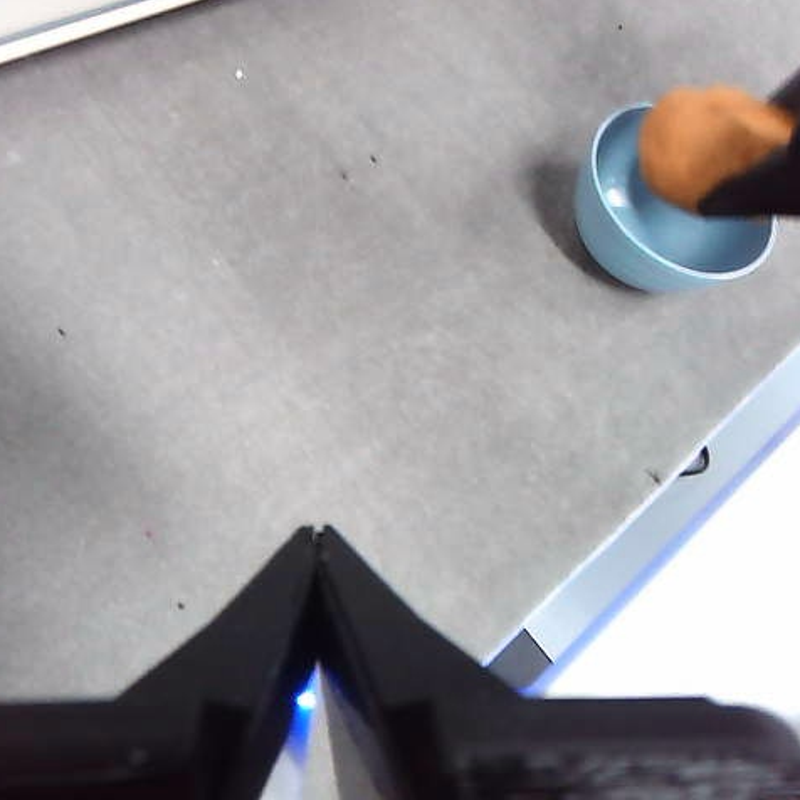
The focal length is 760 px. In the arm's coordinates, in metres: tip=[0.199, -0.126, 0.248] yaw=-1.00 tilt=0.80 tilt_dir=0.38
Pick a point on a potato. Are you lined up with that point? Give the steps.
Potato: at (701, 142)
Where the gripper would land if lowered vertically: (214, 687)
Offset right in the picture ≈ 0.195 m
Offset up in the picture ≈ 0.223 m
Picture right, in the arm's axes = (cos(yaw), sin(yaw)) = (cos(-1.00), sin(-1.00)) = (0.540, -0.841)
Picture up, in the arm's axes = (-sin(yaw), cos(yaw)) = (0.841, 0.540)
Move = offset right * picture right + offset up * picture up = 0.195 * (0.540, -0.841) + 0.223 * (0.841, 0.540) = (0.293, -0.044) m
New position = tip + move = (0.199, -0.126) + (0.293, -0.044) = (0.492, -0.170) m
Length of the move = sqrt(0.293^2 + (-0.044)^2) = 0.296 m
Lined up (within 0.02 m)? 0.296 >= 0.02, so no
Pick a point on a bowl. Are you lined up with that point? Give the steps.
Bowl: at (639, 247)
Where the gripper would land if lowered vertically: (214, 687)
Offset right in the picture ≈ 0.221 m
Offset up in the picture ≈ 0.231 m
Picture right, in the arm's axes = (cos(yaw), sin(yaw)) = (cos(-1.00), sin(-1.00)) = (0.540, -0.841)
Picture up, in the arm's axes = (-sin(yaw), cos(yaw)) = (0.841, 0.540)
Move = offset right * picture right + offset up * picture up = 0.221 * (0.540, -0.841) + 0.231 * (0.841, 0.540) = (0.314, -0.061) m
New position = tip + move = (0.199, -0.126) + (0.314, -0.061) = (0.513, -0.187) m
Length of the move = sqrt(0.314^2 + (-0.061)^2) = 0.320 m
Lined up (within 0.02 m)? 0.320 >= 0.02, so no
